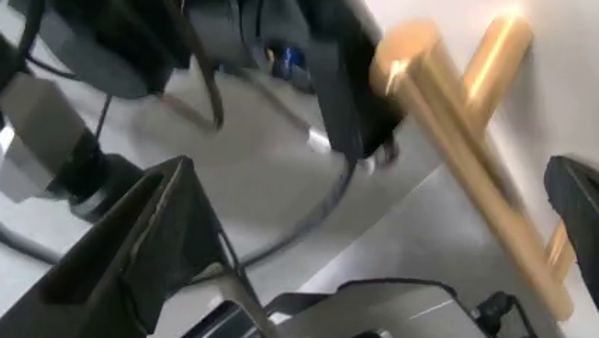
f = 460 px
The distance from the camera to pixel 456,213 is 822 millimetres.
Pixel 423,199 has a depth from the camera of 877 millimetres.
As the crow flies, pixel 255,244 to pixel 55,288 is 756 millimetres.
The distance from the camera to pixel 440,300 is 534 millimetres.
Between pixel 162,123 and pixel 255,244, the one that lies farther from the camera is pixel 255,244.
